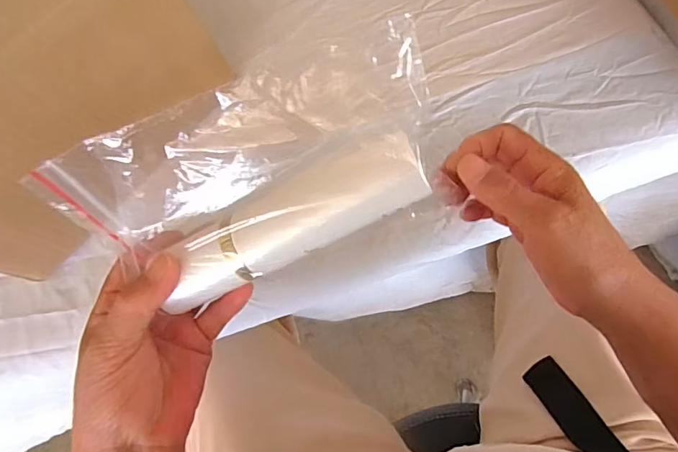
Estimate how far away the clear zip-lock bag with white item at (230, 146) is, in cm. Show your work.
Edges: (52, 206), (415, 29)
Actual size ≈ 23.4 cm
Size in pixels = √((415 - 52)² + (206 - 29)²) = 404 px
Focal length ≈ 470 px
Depth = focal length · actual size / size in pixels = 470 · 23.4 / 404 = 27.2 cm
